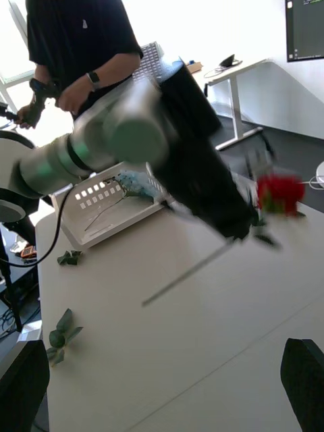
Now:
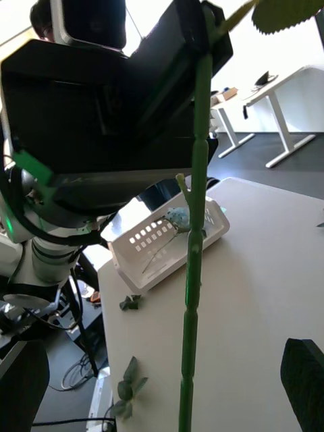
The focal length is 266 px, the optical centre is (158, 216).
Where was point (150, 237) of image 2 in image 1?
[96, 197]
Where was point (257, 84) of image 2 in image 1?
[222, 64]
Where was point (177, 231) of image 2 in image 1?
[125, 194]
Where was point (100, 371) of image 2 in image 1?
[25, 326]
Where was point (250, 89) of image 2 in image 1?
[214, 68]
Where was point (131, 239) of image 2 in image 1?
[77, 195]
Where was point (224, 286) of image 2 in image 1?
[165, 250]
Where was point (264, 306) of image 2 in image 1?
[199, 270]
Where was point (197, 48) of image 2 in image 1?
moved
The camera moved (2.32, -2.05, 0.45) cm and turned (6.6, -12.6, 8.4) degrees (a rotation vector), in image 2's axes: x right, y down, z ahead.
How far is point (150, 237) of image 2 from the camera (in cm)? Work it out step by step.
In image 1: (96, 197)
Lens distortion: small
Without the rotation = (96, 197) rotated by (-6.6, 12.6, -8.4) degrees = (156, 233)
Disparity in x = 156 − 150 = 6 px, too small to triangulate
Depth by eye ≈ 103.4 cm
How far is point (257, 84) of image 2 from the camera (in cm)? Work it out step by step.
In image 1: (222, 64)
Lens distortion: small
Without the rotation = (222, 64) rotated by (-6.6, 12.6, -8.4) degrees = (260, 82)
Disparity in x = 260 − 257 = 3 px, too small to triangulate
Depth by eye ≈ 261.7 cm
